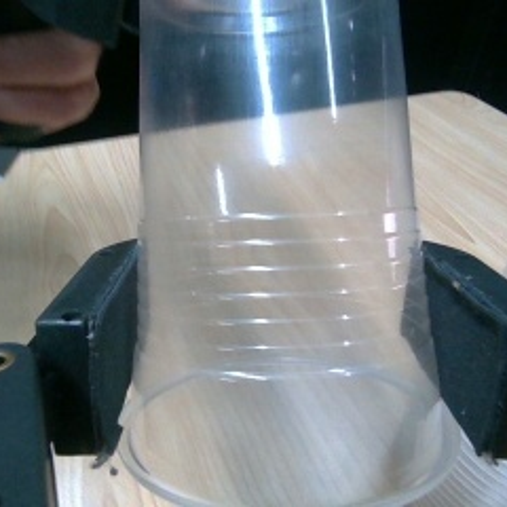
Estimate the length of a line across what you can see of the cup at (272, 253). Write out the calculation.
Real size ≈ 5.7 cm
Edges: (140, 253), (421, 253)
Size in the image = 421 − 140 = 281 px
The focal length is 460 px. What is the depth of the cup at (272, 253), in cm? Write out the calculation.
Distance = focal length × real size ÷ size in the image = 460 × 5.7 ÷ 281 = 9.3 cm
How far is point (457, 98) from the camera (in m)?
0.53
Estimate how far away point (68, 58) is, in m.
0.16
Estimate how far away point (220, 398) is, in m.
0.09
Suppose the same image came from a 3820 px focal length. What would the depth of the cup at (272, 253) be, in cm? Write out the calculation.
Distance = focal length × real size ÷ size in the image = 3820 × 5.7 ÷ 281 = 77.5 cm
